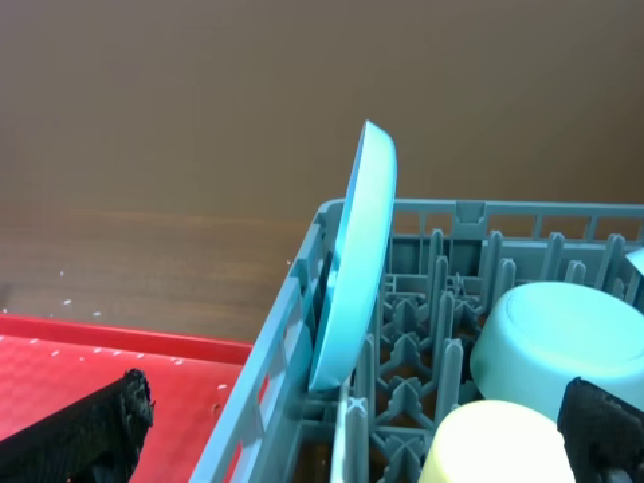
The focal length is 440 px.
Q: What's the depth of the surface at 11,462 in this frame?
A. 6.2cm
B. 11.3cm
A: A. 6.2cm
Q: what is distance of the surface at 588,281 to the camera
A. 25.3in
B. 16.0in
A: B. 16.0in
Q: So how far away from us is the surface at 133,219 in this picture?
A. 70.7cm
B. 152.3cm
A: A. 70.7cm
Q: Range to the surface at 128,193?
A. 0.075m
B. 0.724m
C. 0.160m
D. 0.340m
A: B. 0.724m
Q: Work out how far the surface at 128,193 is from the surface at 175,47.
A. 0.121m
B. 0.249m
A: B. 0.249m
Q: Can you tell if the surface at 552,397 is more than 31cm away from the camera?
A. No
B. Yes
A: A. No
